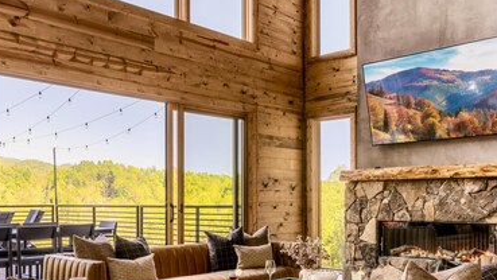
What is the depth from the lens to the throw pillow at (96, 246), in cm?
444.9
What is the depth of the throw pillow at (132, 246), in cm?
464.1
